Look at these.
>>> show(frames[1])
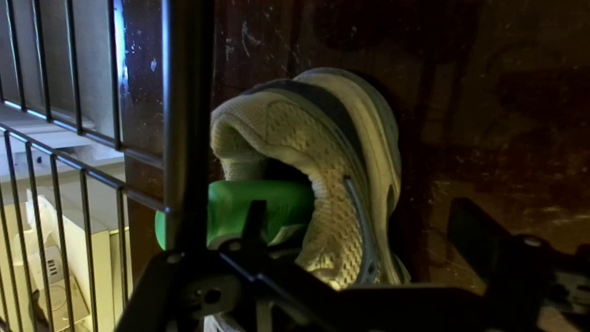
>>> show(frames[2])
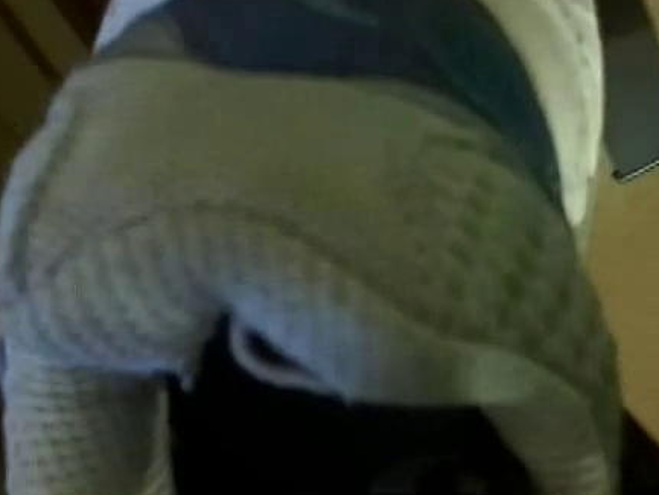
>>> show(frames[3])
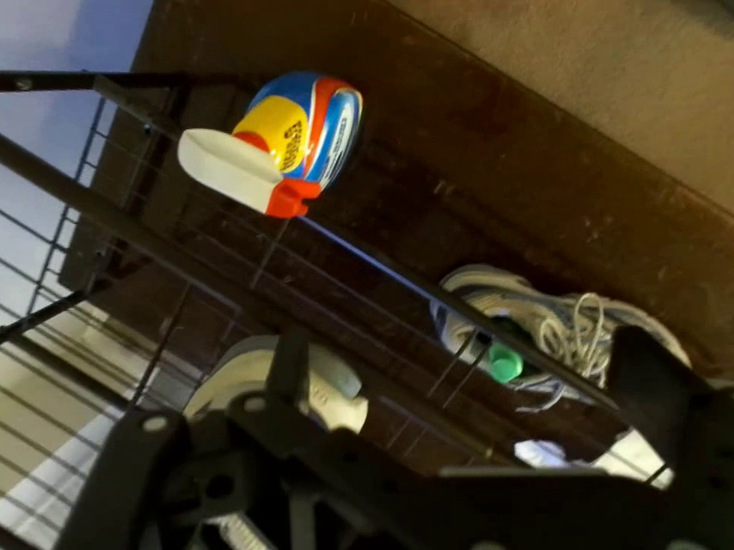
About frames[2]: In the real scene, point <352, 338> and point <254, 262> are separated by 0.5 inches, point to point.
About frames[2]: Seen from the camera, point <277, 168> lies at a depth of 4.5 inches.
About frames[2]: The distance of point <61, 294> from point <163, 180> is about 0.6 inches.
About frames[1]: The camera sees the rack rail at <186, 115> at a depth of 4.2 inches.
